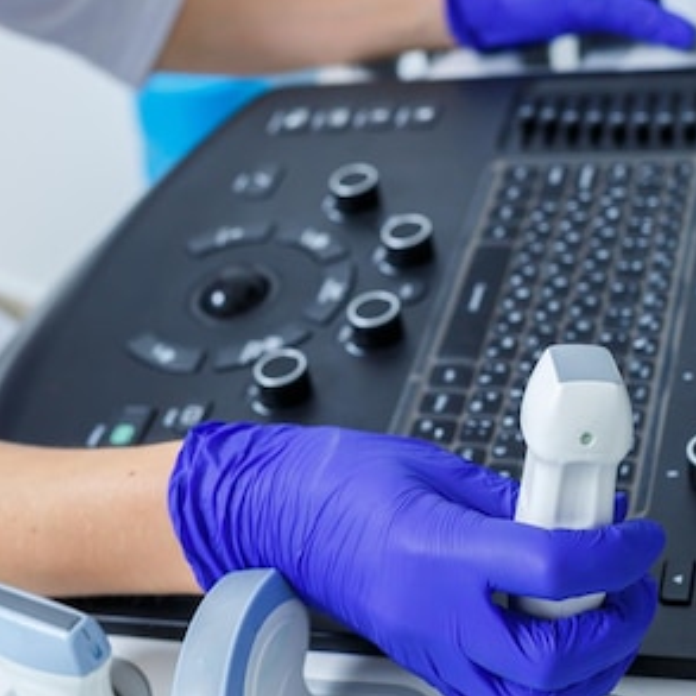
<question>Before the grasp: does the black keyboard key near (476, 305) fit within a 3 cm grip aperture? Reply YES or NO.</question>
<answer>YES</answer>
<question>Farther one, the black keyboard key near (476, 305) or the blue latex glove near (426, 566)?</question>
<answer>the black keyboard key</answer>
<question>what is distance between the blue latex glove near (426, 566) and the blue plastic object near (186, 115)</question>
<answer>67.7 cm</answer>
